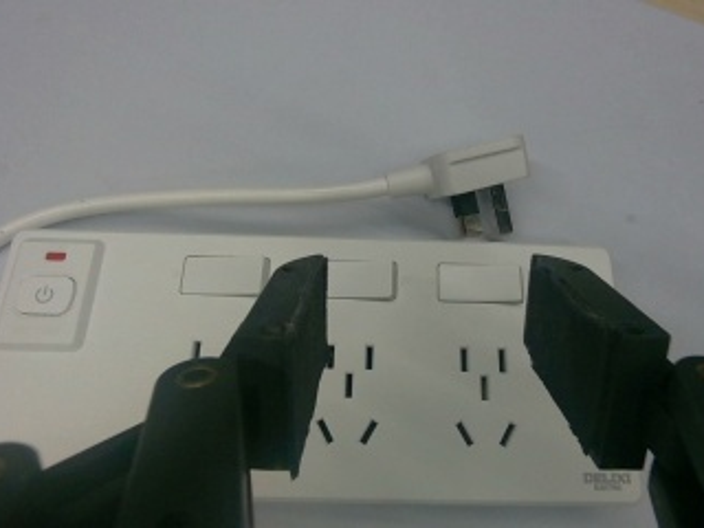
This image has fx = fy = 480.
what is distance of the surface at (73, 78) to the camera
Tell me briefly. The surface at (73, 78) sits 8.8 in from the camera.
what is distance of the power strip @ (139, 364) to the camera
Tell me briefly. The power strip @ (139, 364) sits 6.2 in from the camera.
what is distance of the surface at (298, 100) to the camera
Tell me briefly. The surface at (298, 100) sits 8.5 in from the camera.
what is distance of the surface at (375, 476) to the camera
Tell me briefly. The surface at (375, 476) sits 5.6 in from the camera.
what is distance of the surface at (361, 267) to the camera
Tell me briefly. The surface at (361, 267) sits 6.4 in from the camera.
